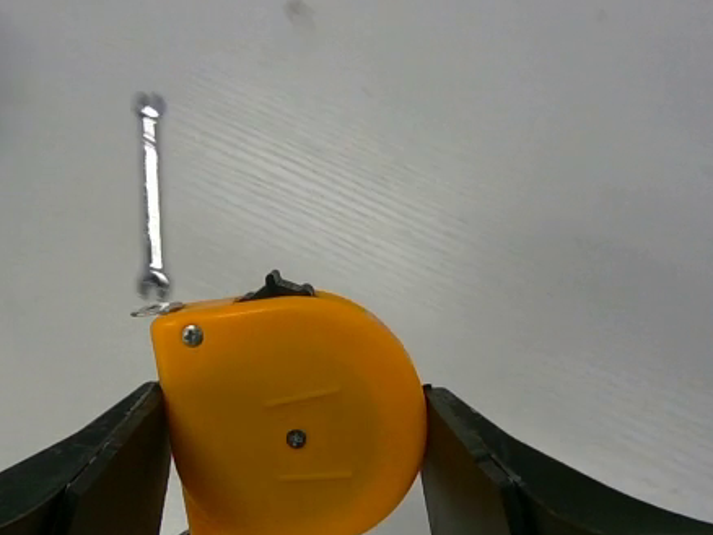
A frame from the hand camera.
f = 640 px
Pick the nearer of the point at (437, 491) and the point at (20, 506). The point at (20, 506)
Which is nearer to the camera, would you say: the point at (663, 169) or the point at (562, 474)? The point at (562, 474)
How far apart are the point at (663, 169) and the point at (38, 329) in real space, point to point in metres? About 0.29 m
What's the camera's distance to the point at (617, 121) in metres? About 0.29 m
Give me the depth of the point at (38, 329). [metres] About 0.30 m
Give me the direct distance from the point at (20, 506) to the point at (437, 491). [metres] About 0.08 m
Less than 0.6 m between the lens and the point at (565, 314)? Yes
